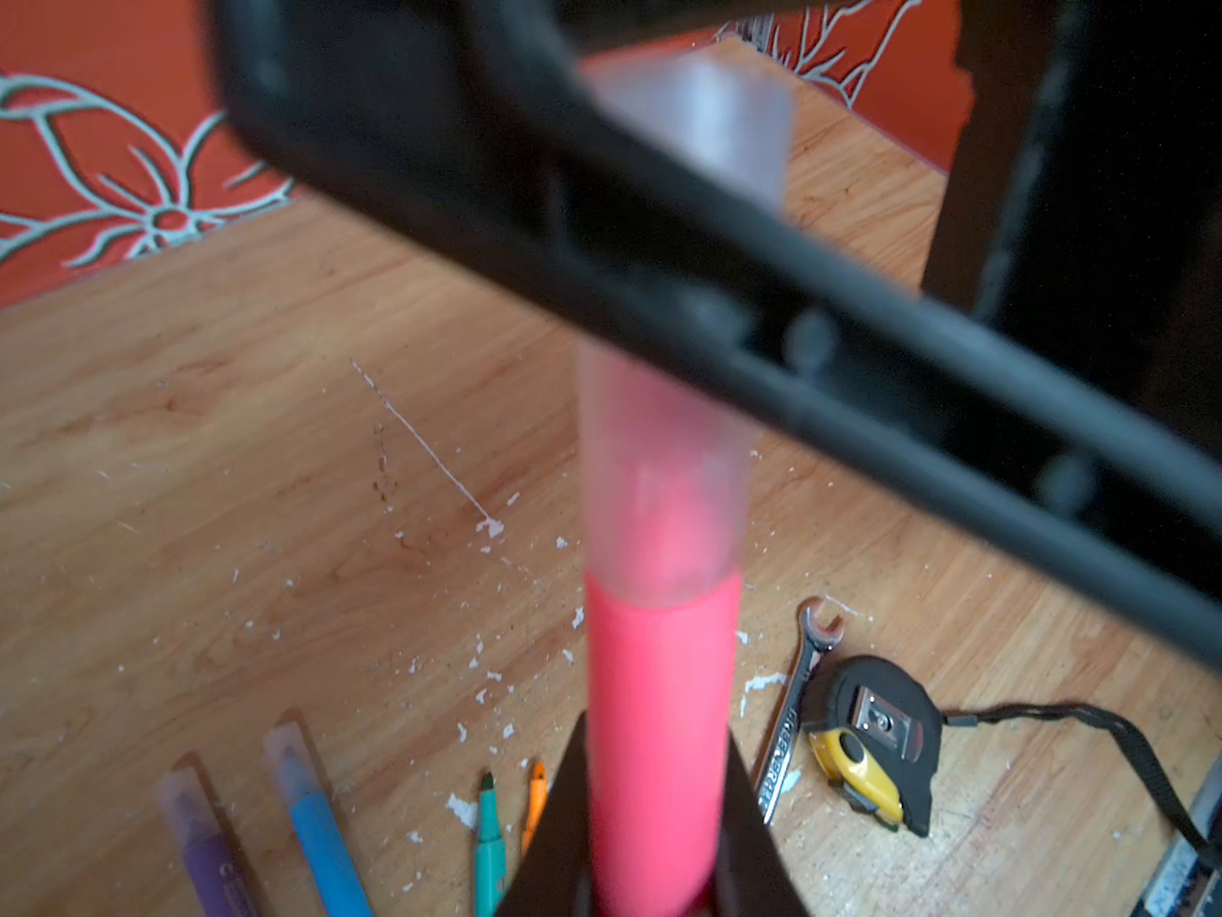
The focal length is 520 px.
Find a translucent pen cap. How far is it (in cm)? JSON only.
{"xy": [284, 743], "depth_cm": 26.0}
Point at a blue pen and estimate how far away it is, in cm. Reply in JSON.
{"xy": [334, 873], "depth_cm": 23.4}
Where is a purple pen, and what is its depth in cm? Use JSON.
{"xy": [192, 823], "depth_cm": 24.2}
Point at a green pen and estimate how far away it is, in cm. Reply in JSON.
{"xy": [487, 845], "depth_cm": 24.0}
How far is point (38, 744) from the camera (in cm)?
26.2
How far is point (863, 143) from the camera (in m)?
0.546
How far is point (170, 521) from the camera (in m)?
0.320
